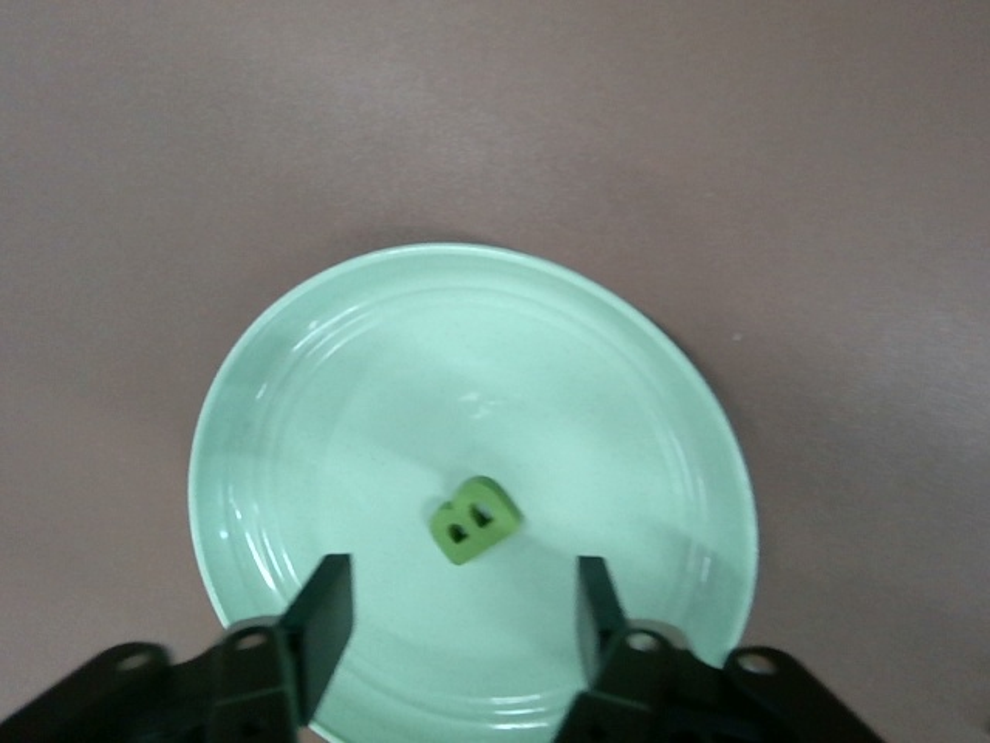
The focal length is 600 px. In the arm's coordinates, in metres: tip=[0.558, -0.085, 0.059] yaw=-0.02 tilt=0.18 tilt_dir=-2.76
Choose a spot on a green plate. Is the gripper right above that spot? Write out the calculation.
Green plate: at (418, 370)
Spot straight below the gripper: (494, 531)
Error right in the image ≈ -0.028 m
Error up in the image ≈ 0.055 m
Image right, in the arm's axes = (cos(yaw), sin(yaw)) = (cos(-0.02), sin(-0.02)) = (1.000, -0.020)
Image up, in the arm's axes = (-sin(yaw), cos(yaw)) = (0.020, 1.000)
Move = error right * image right + error up * image up = -0.028 * (1.000, -0.020) + 0.055 * (0.020, 1.000) = (-0.027, 0.056) m
Goal = tip + move = (0.558, -0.085) + (-0.027, 0.056) = (0.531, -0.029) m
Distance to move = sqrt((-0.027)^2 + 0.056^2) = 0.062 m
Lined up (within 0.02 m)? 0.062 >= 0.02, so no
